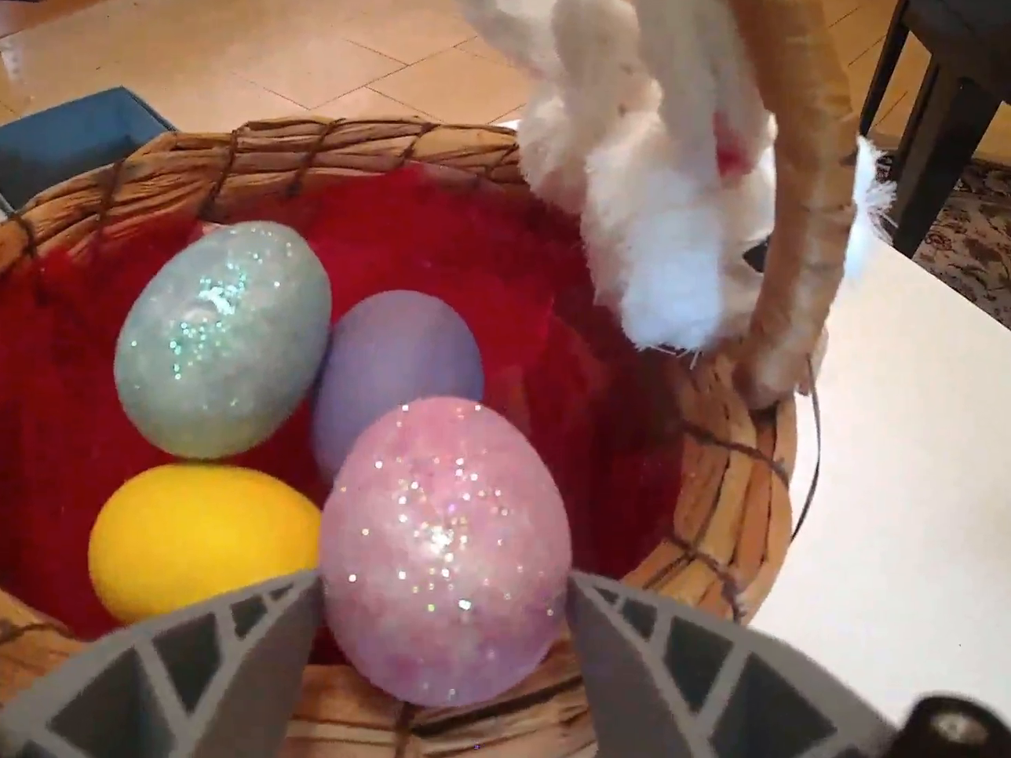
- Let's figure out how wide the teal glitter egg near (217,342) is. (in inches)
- Best guess: 2.1 inches.
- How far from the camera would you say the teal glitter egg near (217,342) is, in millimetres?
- It's roughly 149 millimetres from the lens.
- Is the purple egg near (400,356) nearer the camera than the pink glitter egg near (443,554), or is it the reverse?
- The pink glitter egg is nearer the lens.
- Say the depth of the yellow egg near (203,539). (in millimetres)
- Roughly 145 millimetres.
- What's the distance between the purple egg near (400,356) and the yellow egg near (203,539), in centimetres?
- Close to 5.6 centimetres.
